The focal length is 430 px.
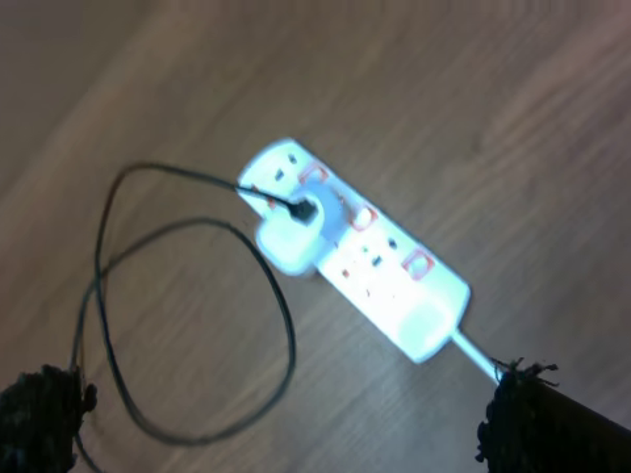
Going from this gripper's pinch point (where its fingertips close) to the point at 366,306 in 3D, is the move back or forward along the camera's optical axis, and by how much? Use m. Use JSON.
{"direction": "forward", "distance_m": 0.223}

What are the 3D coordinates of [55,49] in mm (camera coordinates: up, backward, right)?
(209, -453, -289)

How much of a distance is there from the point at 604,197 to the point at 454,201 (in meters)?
0.097

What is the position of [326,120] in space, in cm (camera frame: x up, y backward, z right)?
(10.3, -37.9, 0.9)

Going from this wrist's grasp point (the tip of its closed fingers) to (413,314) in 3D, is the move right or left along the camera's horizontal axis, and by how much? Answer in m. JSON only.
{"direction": "right", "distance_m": 0.075}

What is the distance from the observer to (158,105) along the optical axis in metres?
0.441

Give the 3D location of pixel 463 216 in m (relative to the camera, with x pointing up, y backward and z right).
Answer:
(0.016, -0.331, 0.112)

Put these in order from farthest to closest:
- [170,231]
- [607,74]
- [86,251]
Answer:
[86,251] > [170,231] > [607,74]

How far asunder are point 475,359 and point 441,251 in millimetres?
81

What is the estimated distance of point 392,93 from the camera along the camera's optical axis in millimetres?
364

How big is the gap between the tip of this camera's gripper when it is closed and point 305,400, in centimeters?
26.7

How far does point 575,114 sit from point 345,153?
0.562 feet

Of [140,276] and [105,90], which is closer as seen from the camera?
[140,276]

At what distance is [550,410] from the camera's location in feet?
0.257

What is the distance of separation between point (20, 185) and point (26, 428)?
52.0cm

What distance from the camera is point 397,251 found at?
12.49 inches

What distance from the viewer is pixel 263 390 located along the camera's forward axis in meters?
0.355

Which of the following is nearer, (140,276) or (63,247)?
(140,276)

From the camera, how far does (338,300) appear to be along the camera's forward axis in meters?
0.349

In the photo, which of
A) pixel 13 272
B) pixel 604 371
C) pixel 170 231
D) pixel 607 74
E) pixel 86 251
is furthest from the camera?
pixel 13 272

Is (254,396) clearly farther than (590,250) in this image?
Yes

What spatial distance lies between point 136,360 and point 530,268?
0.348 metres

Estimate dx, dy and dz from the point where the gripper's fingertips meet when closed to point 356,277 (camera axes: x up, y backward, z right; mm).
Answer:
(4, -227, 36)

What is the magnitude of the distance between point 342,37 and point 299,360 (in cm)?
28.8

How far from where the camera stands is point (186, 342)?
384 millimetres

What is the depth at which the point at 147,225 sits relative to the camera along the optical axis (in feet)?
1.375

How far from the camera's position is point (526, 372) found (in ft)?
0.989
